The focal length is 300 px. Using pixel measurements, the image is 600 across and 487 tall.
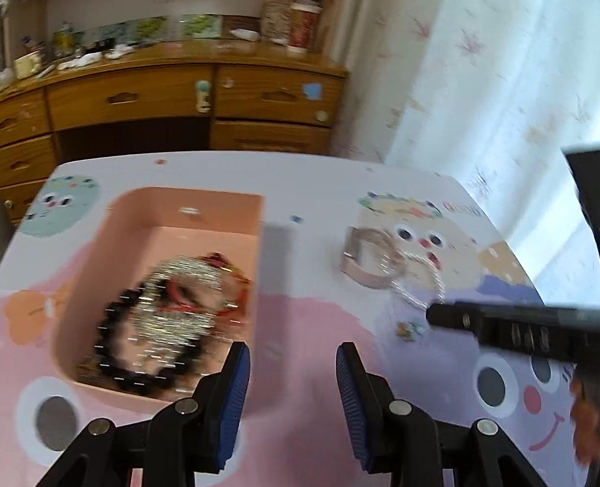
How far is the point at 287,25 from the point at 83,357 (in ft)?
3.640

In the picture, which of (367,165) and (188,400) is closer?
(188,400)

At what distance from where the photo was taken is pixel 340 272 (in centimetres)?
27.0

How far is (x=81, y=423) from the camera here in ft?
0.425

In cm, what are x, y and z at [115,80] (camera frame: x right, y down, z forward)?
(-45.7, -43.2, 56.9)

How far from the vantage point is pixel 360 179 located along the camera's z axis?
399 mm

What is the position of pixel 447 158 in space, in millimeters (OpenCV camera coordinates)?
(279, -168, 503)

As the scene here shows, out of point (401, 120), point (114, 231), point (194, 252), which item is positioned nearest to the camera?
point (114, 231)

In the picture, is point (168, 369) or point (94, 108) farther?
point (94, 108)

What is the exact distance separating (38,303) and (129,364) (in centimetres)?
11.4

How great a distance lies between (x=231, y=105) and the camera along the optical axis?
0.710m

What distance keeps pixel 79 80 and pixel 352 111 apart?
28.80 inches

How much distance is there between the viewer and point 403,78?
0.501 meters

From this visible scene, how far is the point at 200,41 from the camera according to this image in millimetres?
815

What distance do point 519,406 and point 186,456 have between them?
0.297 meters

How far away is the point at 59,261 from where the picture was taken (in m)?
0.215

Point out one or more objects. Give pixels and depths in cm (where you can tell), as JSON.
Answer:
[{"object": "black bead bracelet", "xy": [131, 365]}, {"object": "silver chain", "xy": [179, 297]}, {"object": "pink open box", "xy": [189, 210], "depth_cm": 25.1}, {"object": "pink strap", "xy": [361, 261]}, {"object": "small green trinket", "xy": [409, 331], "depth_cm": 23.7}]

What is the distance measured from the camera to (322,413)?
17.6 centimetres
